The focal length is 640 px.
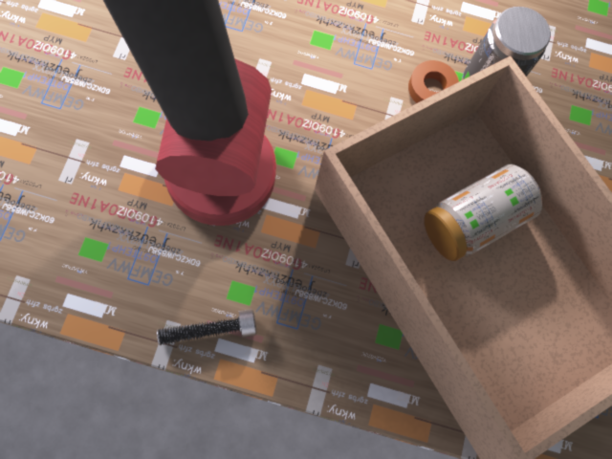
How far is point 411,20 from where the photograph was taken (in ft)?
2.977

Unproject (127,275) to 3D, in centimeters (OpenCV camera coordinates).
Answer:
(-21.4, 5.6, 76.7)

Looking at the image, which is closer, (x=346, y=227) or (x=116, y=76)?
(x=346, y=227)

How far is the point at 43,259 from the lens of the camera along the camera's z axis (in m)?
0.764

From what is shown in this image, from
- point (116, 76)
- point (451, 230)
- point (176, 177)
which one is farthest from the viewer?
point (116, 76)

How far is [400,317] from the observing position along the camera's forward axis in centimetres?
75.1

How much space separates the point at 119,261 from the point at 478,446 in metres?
0.470

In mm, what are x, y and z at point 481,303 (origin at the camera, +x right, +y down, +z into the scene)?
(217, 92, 788)

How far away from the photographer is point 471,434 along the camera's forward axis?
2.357ft

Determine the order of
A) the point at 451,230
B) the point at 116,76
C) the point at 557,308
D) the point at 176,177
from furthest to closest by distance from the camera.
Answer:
1. the point at 116,76
2. the point at 557,308
3. the point at 451,230
4. the point at 176,177

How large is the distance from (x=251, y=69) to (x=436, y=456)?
123.8 cm

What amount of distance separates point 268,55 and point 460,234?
361 mm

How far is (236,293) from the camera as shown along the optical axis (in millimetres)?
771

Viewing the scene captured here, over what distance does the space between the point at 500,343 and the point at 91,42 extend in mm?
659

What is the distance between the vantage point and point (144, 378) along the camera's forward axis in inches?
62.58

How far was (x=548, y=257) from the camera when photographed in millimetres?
813

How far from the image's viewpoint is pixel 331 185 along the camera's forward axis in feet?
2.434

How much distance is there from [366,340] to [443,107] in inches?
11.63

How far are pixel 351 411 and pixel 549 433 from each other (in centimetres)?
21.6

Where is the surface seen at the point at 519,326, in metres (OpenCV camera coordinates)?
(0.262, 0.119, 0.783)

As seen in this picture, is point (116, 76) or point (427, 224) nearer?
point (427, 224)

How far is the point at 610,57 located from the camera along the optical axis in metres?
0.915

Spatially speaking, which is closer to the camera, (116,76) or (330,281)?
(330,281)
